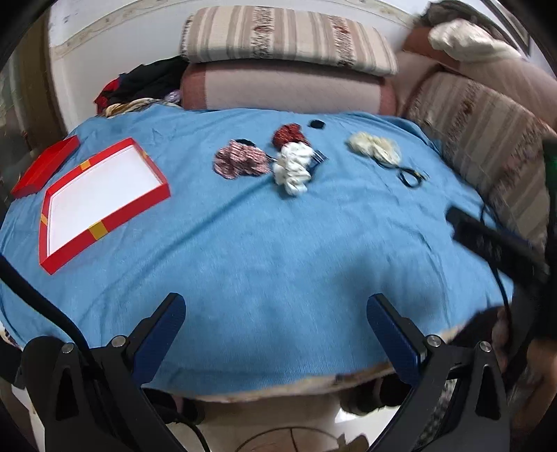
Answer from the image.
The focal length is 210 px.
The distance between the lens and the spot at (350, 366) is 17.8 cm.
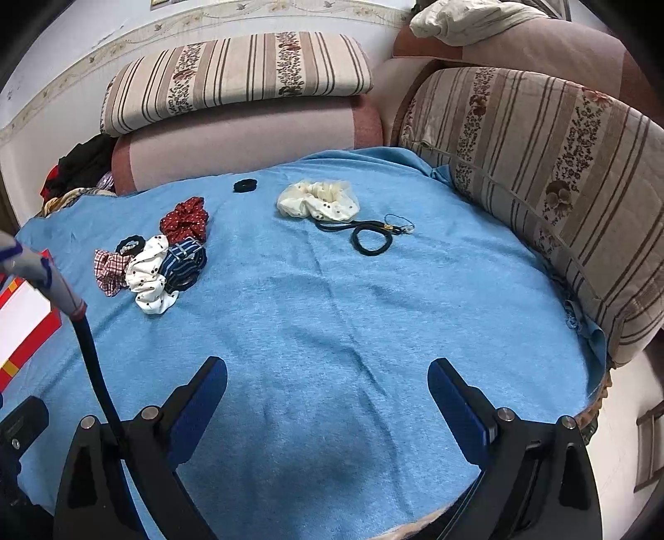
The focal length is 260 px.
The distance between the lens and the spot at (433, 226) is 36.9 cm.
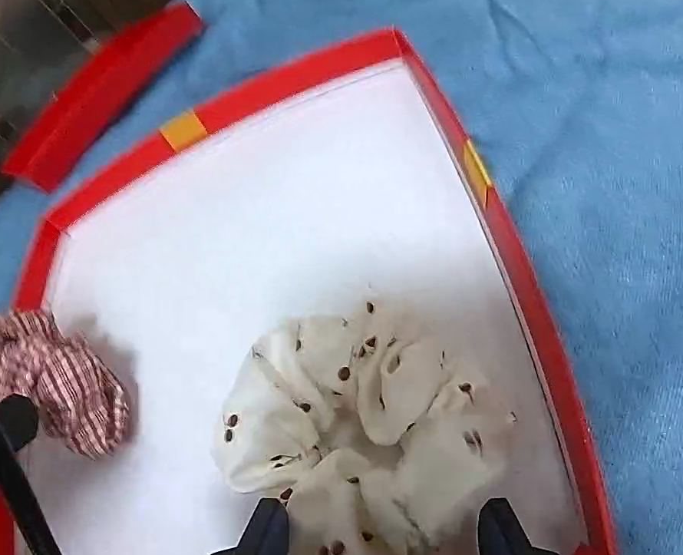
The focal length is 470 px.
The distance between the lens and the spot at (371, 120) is 22.4 cm.
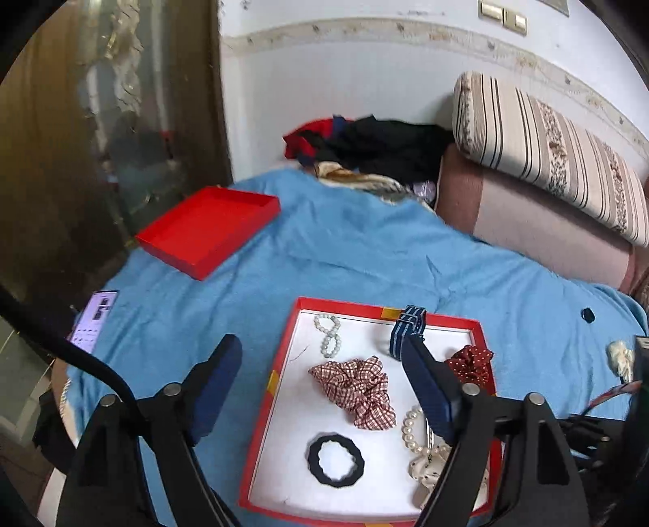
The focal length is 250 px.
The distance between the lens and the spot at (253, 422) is 22.3 cm.
